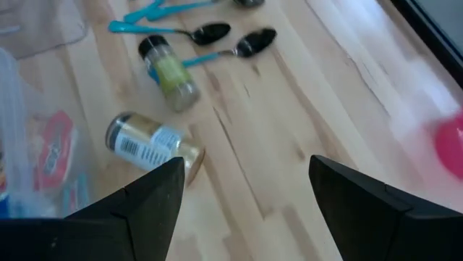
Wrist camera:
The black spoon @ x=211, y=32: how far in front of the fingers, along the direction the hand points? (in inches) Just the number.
11.9
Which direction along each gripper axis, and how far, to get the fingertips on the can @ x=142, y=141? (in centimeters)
left: 11.4, down: 5.4 and forward: 16.2
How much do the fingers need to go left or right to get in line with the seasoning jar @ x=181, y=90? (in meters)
left: 0.075
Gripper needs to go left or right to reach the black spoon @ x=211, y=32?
left
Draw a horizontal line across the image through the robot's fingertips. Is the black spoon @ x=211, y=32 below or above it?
above
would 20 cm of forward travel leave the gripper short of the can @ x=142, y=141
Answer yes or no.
no
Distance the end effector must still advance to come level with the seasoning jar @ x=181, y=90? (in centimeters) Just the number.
21.7
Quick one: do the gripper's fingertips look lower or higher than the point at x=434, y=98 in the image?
lower
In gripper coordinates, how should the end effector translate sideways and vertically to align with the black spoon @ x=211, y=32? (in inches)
left: 1.5 and up: 2.8
